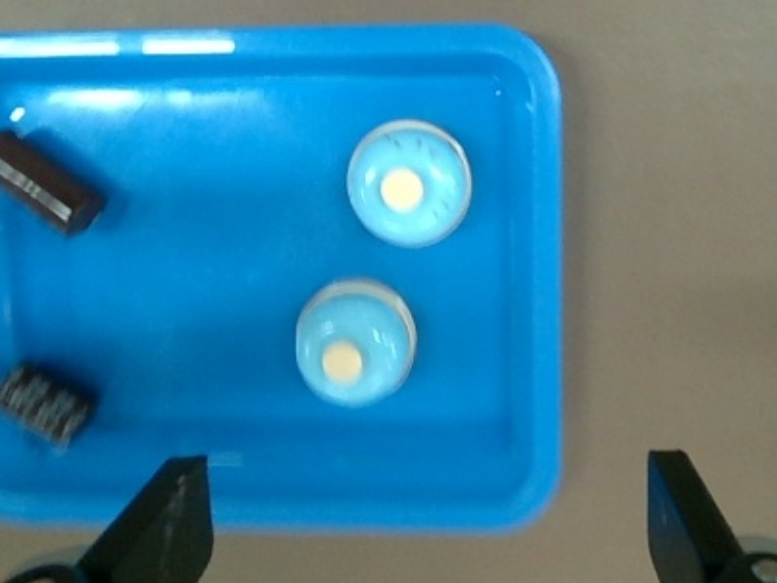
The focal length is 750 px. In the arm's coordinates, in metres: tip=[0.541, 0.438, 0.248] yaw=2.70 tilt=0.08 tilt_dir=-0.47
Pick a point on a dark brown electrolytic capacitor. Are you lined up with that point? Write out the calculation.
Dark brown electrolytic capacitor: at (8, 162)
Where the gripper would land: (487, 255)
Error right in the image: about -0.247 m
Error up in the image: about 0.055 m
Image right, in the arm's axes = (cos(yaw), sin(yaw)) = (cos(2.70), sin(2.70)) = (-0.904, 0.427)
Image up, in the arm's axes = (-sin(yaw), cos(yaw)) = (-0.427, -0.904)
Move = error right * image right + error up * image up = -0.247 * (-0.904, 0.427) + 0.055 * (-0.427, -0.904) = (0.200, -0.155) m
Target = tip + move = (0.541, 0.438) + (0.200, -0.155) = (0.741, 0.283) m
Length of the move = sqrt(0.200^2 + (-0.155)^2) = 0.253 m
Lined up (within 0.02 m)? 0.253 >= 0.02, so no
